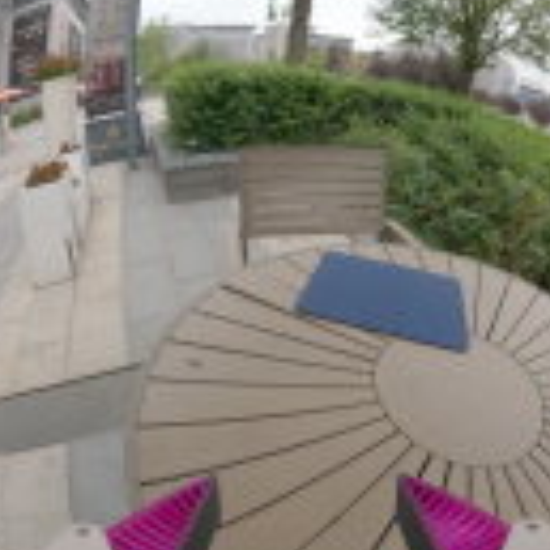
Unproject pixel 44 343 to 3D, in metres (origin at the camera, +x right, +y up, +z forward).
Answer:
(-1.138, -0.276, 1.551)

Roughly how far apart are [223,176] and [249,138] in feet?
1.557

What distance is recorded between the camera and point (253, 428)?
1.170 ft

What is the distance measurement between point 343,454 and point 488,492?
0.520 feet

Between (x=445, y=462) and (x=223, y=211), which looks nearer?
(x=445, y=462)

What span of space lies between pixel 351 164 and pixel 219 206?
1.992 meters

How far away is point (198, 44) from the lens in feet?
15.268

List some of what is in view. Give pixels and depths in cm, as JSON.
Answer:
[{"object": "chair", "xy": [313, 198], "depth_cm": 114.5}, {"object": "hedge", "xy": [518, 185], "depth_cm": 179.1}]

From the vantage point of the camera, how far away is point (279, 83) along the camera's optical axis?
3134 mm

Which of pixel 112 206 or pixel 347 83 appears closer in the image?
pixel 112 206

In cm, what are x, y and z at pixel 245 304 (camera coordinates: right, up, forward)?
(-4.4, -4.2, 54.5)

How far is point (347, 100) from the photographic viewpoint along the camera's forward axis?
11.175 ft

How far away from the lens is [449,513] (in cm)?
9.7

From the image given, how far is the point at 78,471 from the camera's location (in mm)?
1008

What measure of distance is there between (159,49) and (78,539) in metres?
6.038

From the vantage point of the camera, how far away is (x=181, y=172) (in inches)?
118.85

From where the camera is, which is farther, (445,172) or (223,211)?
(223,211)

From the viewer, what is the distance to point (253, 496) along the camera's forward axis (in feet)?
0.945
